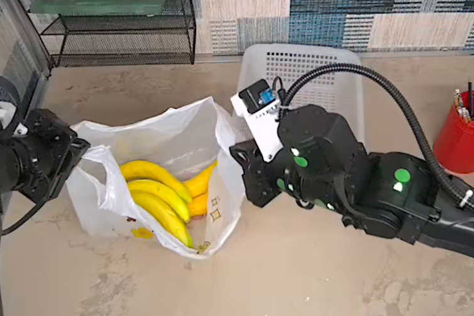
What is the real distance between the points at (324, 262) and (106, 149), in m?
0.47
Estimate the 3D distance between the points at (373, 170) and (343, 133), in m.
0.06
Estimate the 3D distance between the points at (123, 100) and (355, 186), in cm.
79.0
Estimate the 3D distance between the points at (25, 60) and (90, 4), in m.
0.34
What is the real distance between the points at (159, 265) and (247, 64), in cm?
46.2
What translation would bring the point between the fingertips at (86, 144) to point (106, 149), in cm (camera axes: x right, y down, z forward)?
2.8, 0.7, -0.3
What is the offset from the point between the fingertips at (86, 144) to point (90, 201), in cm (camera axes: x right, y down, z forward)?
-0.2, 8.5, 2.3
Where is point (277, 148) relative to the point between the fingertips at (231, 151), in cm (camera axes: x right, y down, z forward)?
6.1, -1.1, -8.1
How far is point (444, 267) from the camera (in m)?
0.89
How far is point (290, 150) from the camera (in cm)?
48.7
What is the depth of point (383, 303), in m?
0.85
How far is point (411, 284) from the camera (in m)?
0.88
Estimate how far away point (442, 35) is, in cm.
124.3
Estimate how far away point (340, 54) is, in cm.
110.5
